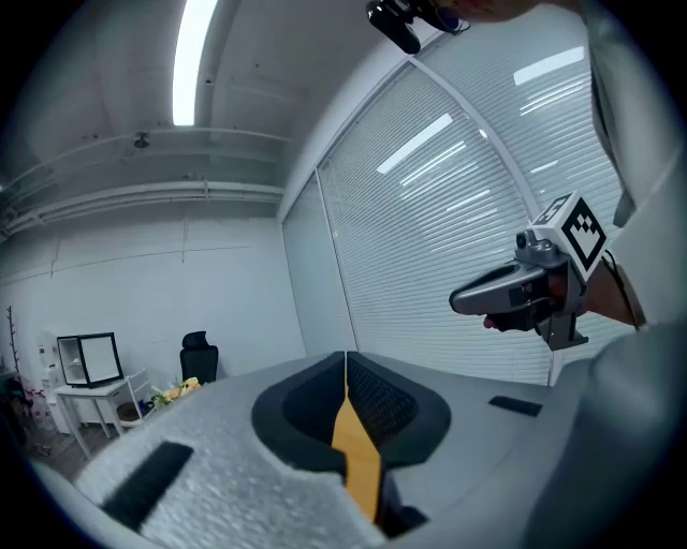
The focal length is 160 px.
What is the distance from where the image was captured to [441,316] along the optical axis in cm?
64.5

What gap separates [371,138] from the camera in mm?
829

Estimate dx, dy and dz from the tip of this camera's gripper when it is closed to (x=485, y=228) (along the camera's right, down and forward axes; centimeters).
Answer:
(53.0, -22.1, 37.2)

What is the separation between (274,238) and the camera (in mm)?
2258

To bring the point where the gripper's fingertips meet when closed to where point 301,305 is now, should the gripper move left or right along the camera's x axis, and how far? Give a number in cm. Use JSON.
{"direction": "left", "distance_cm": 50.3}

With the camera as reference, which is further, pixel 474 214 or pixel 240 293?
pixel 240 293

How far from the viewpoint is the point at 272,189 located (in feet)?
6.139

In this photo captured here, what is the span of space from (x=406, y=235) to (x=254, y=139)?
2516 mm

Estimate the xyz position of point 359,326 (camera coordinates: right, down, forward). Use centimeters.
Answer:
(11.2, 37.0, 108.5)

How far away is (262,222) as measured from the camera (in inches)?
87.63

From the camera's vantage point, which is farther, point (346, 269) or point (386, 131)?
point (346, 269)

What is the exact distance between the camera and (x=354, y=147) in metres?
0.949

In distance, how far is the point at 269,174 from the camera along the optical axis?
2222 mm

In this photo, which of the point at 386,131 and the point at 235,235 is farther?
the point at 235,235

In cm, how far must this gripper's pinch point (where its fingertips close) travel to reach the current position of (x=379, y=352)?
98.1

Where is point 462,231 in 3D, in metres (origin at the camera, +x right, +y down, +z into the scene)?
(0.479, -0.170, 0.555)

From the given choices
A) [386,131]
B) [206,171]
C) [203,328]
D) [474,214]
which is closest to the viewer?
[474,214]

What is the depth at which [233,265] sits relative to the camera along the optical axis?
188.2 centimetres

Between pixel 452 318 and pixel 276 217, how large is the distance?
2.526 meters

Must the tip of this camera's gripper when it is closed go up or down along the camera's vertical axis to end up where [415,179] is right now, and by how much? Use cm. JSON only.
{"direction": "up", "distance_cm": 50.5}

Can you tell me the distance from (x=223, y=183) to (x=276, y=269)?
4.199 ft

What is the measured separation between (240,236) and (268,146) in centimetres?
142.9

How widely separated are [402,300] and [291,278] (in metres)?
1.559

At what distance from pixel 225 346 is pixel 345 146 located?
2399mm

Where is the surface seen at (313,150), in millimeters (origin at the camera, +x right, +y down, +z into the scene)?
(-276, -1175, 1318)

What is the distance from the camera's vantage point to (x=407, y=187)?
2.354ft

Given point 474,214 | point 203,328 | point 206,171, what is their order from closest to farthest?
point 474,214 < point 203,328 < point 206,171
